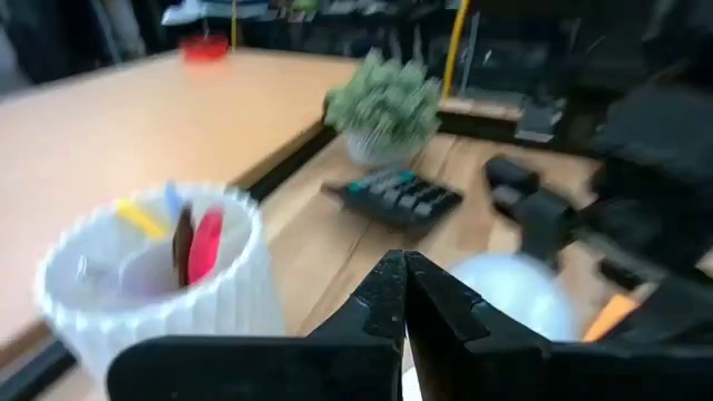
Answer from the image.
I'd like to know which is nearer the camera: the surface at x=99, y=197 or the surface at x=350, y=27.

The surface at x=99, y=197.

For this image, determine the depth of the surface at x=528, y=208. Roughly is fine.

About 21 centimeters.

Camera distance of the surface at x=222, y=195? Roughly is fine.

About 24 centimeters.

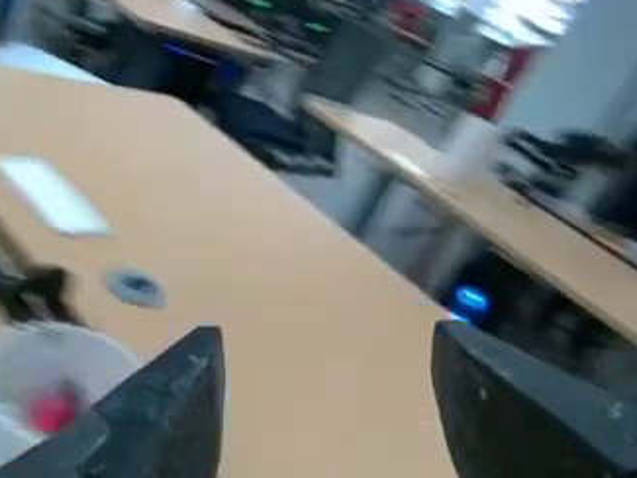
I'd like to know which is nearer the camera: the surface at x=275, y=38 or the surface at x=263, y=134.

The surface at x=263, y=134.

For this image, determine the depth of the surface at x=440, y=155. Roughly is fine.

About 281 centimeters.

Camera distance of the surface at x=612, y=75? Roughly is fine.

About 417 centimeters.

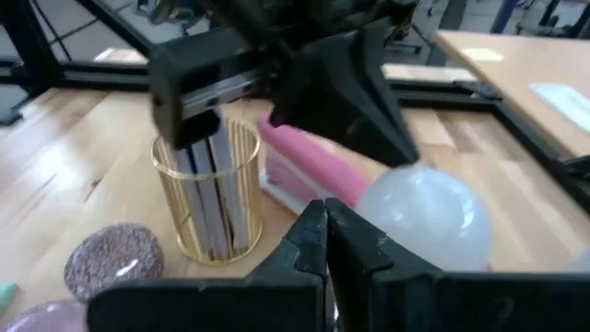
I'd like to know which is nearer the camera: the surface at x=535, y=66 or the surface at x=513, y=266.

The surface at x=513, y=266.

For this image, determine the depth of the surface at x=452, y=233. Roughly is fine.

About 11 centimeters.

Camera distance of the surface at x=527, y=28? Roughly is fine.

About 320 centimeters.

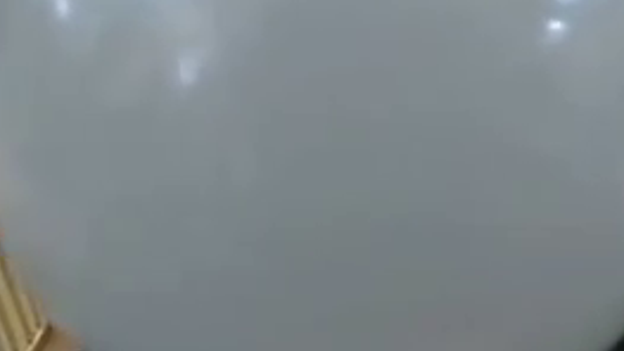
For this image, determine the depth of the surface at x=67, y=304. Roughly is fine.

About 6 centimeters.

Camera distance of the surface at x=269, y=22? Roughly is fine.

About 5 centimeters.

